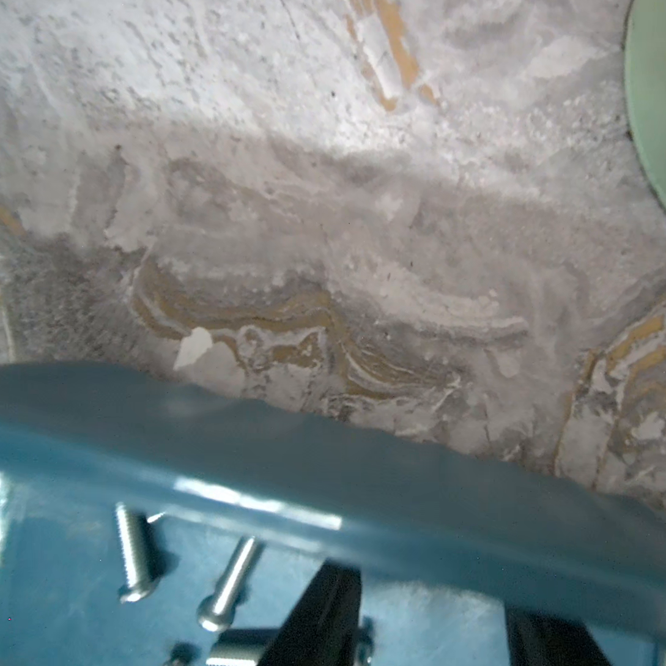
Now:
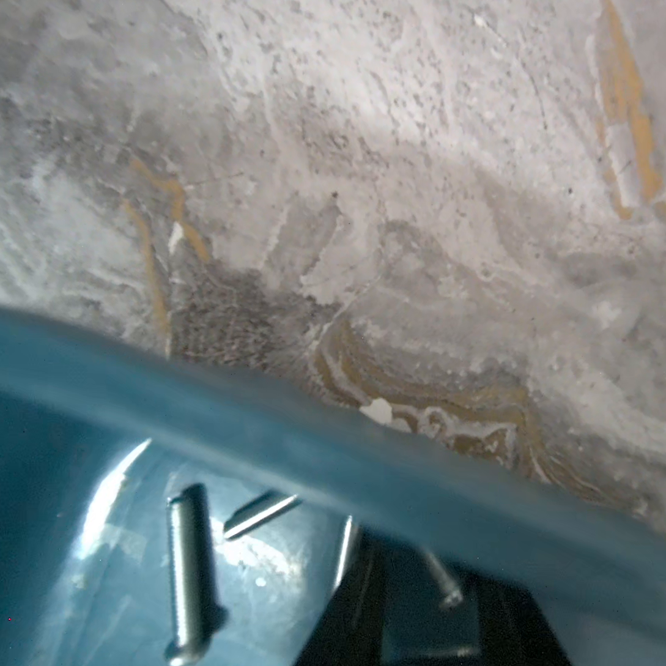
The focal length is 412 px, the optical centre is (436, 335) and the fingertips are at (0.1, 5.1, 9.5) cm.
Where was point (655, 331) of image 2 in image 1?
[439, 212]
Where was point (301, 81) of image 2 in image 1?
[63, 45]
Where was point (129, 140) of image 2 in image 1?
out of view
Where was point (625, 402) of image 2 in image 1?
[423, 286]
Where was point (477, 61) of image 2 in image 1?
out of view
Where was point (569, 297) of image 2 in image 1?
[351, 197]
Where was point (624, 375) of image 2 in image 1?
[416, 260]
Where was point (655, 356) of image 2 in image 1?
[443, 236]
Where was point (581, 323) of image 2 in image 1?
[367, 220]
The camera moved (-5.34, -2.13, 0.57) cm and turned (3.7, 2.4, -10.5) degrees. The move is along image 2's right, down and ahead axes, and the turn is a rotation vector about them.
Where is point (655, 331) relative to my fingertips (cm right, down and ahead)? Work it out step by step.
Match in image 1: (439, 212)
Lens distortion: small
With the camera's turn undone = (439, 212) rotated by (-3.7, -2.4, 10.5) degrees = (442, 241)
Parallax in x = 442 − 655 = -213 px
Pixels from centre = 442 − 436 = 6 px
Depth = (focal length × move right − pixels from centre × move ahead) / parallax = (412 × (-5.34) − 6 × 0.57) / (-213) = (-2200.08 − 3.42) / (-213) = -2203.5 / (-213) = 10.3 cm
Right of the camera = (x − centre x) × depth / focal length = (655 − 436) × 10.3 / 412 = 5.5 cm
Down from the camera = (y − centre y) × depth / focal length = (331 − 335) × 10.3 / 412 = -0.1 cm
Offset = (right, down, depth) − fingertips = (5.5, -0.1, 10.3) − (0.1, 5.1, 9.5) = (5.4, -5.2, 0.8) cm
Would the fingertips close on that exact spot? no
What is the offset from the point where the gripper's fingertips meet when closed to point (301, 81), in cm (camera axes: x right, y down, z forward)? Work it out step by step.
Match in image 1: (63, 45)
Lens distortion: small
With the camera's turn undone = (63, 45) rotated by (-3.7, -2.4, 10.5) degrees = (107, 11)
Parallax in x = 107 − 301 = -194 px
Pixels from centre = 107 − 436 = -329 px
Depth = (focal length × move right − pixels from centre × move ahead) / parallax = (412 × (-5.34) − (-329) × 0.57) / (-194) = (-2200.08 − (-187.53)) / (-194) = -2012.55 / (-194) = 10.4 cm
Right of the camera ≈ -3.4 cm
Down from the camera ≈ -6.0 cm
Offset = (right, down, depth) − fingertips = (-3.4, -6.0, 10.4) − (0.1, 5.1, 9.5) = (-3.5, -11.1, 0.9) cm
Would the fingertips close on that exact spot? no
